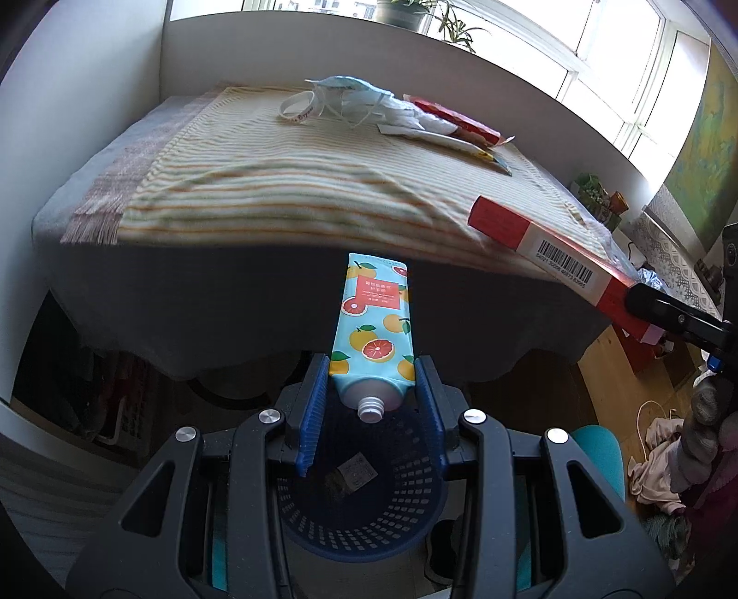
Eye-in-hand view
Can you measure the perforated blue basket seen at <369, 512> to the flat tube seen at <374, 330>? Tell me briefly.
The distance is about 496 mm.

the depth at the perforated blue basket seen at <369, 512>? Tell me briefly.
That's 421 mm.

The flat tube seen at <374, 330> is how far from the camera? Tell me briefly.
I'd estimate 128 mm.

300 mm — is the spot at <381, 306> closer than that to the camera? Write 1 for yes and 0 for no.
1

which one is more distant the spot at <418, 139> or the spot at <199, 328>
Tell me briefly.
The spot at <418, 139> is the farther one.

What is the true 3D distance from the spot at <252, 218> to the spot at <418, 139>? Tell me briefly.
~248 mm

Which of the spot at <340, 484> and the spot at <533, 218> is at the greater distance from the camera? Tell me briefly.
It would be the spot at <340, 484>.

